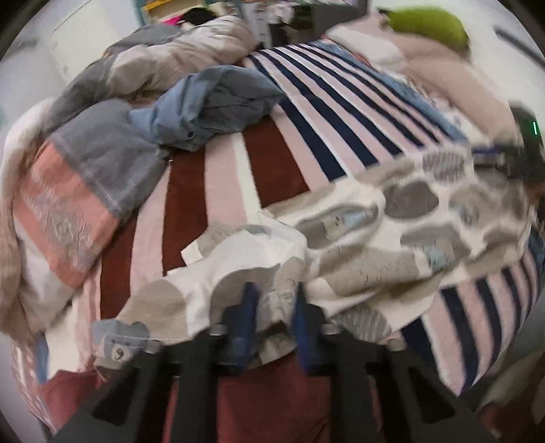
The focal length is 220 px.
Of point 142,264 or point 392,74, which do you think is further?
point 392,74

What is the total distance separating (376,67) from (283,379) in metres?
0.909

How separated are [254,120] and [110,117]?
306 mm

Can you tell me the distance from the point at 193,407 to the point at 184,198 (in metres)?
0.326

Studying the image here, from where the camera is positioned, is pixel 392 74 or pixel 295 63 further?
pixel 295 63

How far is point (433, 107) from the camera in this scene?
0.423m

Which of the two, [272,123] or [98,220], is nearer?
[98,220]

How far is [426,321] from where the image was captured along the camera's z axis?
17.6 cm

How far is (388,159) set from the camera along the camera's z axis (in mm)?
324

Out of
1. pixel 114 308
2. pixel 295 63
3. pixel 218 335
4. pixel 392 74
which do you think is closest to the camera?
pixel 218 335

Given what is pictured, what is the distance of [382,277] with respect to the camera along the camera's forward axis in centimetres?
16.8

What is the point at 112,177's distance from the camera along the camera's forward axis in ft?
0.960

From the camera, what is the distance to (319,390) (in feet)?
0.523

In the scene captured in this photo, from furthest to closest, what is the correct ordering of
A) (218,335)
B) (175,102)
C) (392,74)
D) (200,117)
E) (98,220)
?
(392,74) > (200,117) > (175,102) > (98,220) > (218,335)

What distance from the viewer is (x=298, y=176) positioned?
1.065 ft

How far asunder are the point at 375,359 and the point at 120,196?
1.280 feet

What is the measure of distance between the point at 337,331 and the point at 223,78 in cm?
40.9

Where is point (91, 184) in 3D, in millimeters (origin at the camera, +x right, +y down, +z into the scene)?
(-308, -69, 267)

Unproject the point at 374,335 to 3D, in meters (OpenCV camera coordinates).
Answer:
(0.105, 0.115, 0.180)

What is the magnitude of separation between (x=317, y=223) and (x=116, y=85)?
52.3 cm

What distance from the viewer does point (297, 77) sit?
1.921 ft

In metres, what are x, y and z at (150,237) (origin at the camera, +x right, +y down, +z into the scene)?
(-0.186, 0.022, 0.292)

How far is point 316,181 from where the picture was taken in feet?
1.028
